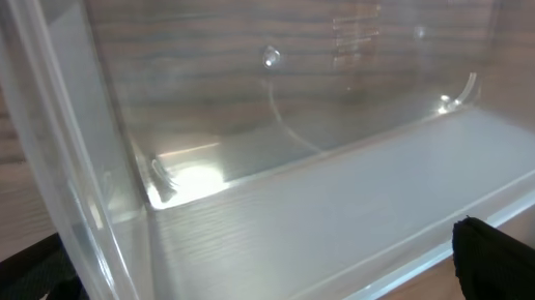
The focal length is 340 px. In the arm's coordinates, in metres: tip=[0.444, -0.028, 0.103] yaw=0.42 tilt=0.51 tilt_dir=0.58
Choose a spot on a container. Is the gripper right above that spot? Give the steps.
Container: at (296, 94)
Going straight down, the gripper lands at: (188, 108)
Error right in the image ≈ 0.069 m
Error up in the image ≈ -0.001 m
Image right, in the arm's axes = (cos(yaw), sin(yaw)) = (cos(0.42), sin(0.42)) = (0.913, 0.408)
Image up, in the arm's axes = (-sin(yaw), cos(yaw)) = (-0.408, 0.913)
Move = error right · image right + error up · image up = 0.069 · (0.913, 0.408) + (-0.001) · (-0.408, 0.913) = (0.063, 0.027) m
Target = tip + move = (0.444, -0.028) + (0.063, 0.027) = (0.507, -0.001) m
Distance to move = √(0.063² + 0.027²) = 0.069 m
Lined up (within 0.02 m)? 0.069 ≥ 0.02, so no
